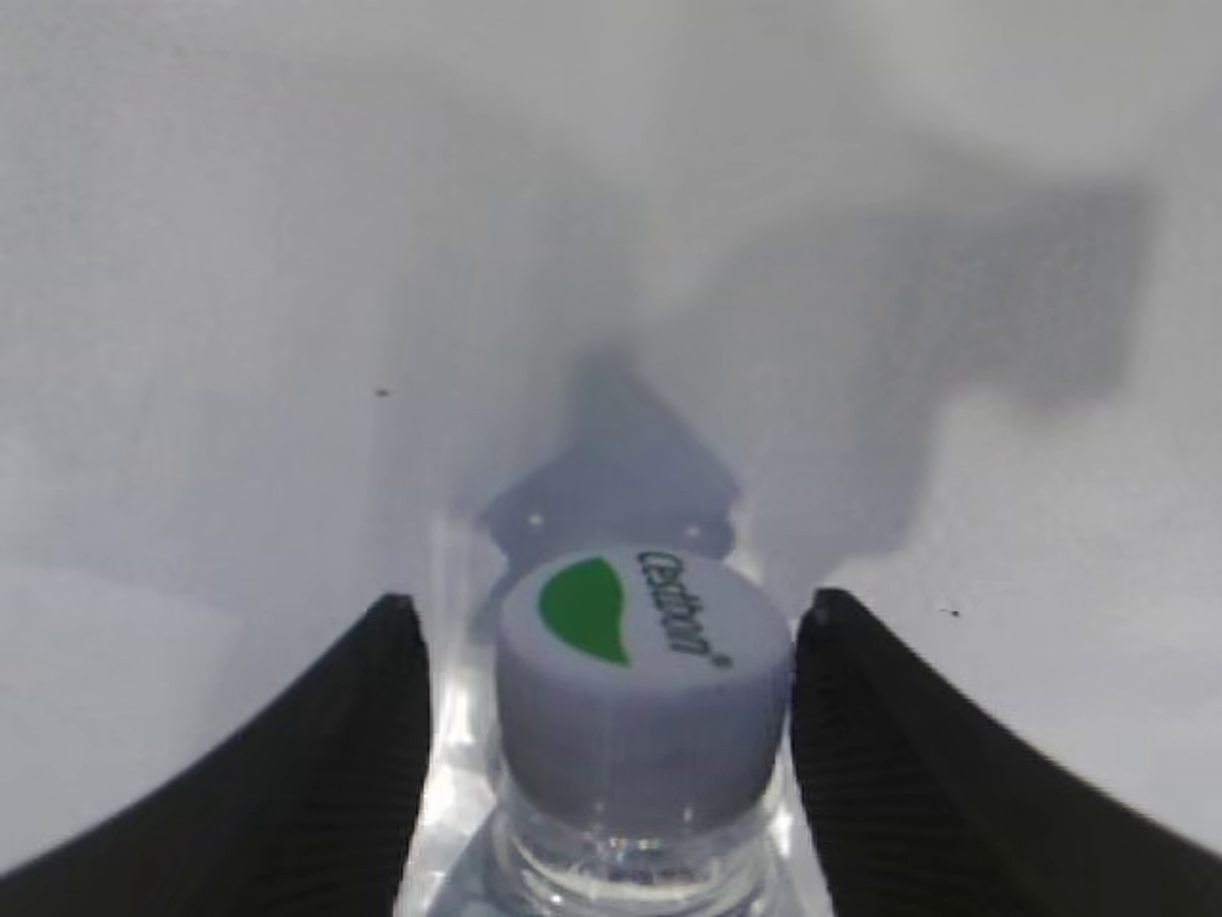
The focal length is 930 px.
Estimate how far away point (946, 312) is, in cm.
12.1
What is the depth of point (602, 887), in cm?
9.9
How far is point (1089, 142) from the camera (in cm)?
11.5
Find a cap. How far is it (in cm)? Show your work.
Position in the image: (642, 658)
Edge pixels: (497, 691), (789, 691)
Apparent span = 789 - 497 = 292 px
True span ~ 3.0 cm
Depth = focal length * true span / apparent span = 930 * 3.0 / 292 = 9.6 cm
